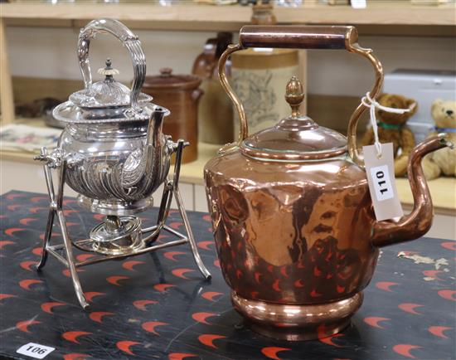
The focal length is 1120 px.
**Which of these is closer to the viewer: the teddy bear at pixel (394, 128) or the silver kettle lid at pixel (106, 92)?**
The silver kettle lid

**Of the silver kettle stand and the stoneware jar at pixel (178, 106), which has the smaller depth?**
The silver kettle stand

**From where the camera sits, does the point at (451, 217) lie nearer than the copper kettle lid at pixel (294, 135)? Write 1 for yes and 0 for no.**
0

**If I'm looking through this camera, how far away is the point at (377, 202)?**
3.8 ft

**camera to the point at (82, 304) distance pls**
4.2 ft

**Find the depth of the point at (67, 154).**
4.3 ft

